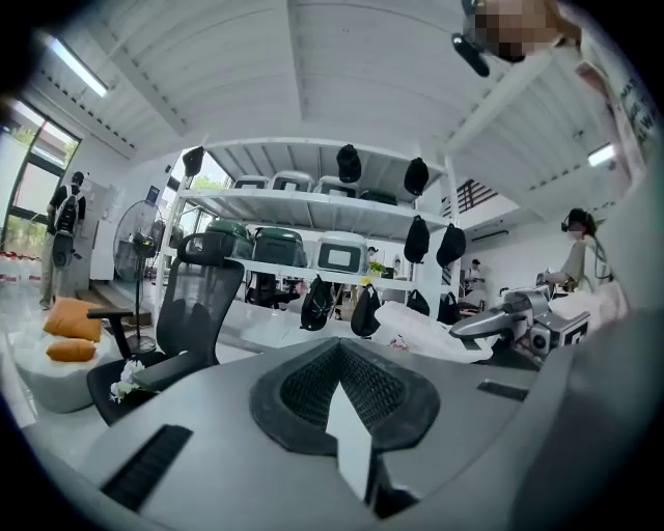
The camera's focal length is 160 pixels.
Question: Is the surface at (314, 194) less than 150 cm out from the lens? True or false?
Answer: true

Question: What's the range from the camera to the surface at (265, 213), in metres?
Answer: 1.167 m

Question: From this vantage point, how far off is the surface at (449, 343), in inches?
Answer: 6.0 in

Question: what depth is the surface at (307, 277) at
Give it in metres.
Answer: 0.767 m

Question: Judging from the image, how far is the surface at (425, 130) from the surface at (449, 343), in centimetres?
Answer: 238.7 cm

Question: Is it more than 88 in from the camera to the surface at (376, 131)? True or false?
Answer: false

